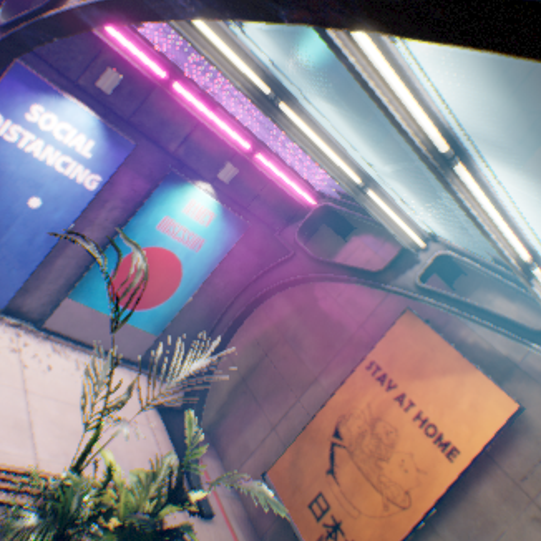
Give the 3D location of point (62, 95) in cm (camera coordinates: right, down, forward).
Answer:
(-372, -315, 911)

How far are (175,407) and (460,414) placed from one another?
6.20m

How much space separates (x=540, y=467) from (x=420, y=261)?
373 cm

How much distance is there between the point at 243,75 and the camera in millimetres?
6410

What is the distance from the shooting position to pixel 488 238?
224 inches

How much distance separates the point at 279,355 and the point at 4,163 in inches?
292

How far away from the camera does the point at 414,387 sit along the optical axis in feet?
32.1

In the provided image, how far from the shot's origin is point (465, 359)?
30.8 feet

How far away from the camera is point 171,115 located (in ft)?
34.0

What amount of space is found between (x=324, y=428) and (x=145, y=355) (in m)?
5.13

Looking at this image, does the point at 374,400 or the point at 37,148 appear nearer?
the point at 37,148

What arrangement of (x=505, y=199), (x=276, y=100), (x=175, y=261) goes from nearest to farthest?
1. (x=276, y=100)
2. (x=505, y=199)
3. (x=175, y=261)

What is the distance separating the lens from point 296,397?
1237cm

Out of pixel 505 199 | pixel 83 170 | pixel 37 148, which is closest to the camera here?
pixel 37 148

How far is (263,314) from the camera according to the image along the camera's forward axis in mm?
14020

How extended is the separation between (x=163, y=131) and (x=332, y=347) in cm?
602

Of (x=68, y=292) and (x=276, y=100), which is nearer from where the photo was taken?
(x=276, y=100)

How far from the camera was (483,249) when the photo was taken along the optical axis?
1087cm

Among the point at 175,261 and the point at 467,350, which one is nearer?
the point at 467,350

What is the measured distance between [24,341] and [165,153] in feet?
15.7

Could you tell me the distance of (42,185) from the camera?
9.84m

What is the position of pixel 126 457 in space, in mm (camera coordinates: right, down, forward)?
(-2710, 3422, 10518)

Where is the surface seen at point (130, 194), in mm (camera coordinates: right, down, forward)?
(-2937, -1635, 10962)
